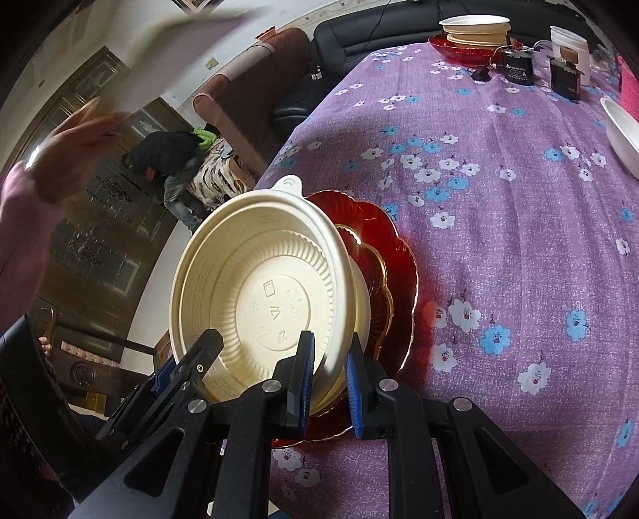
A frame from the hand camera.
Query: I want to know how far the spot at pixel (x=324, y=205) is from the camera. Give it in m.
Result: 0.198 meters
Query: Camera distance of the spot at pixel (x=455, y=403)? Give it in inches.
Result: 2.6 inches
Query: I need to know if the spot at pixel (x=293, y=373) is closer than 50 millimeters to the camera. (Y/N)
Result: N
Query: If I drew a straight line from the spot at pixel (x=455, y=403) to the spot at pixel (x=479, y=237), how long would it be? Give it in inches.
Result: 5.7 inches
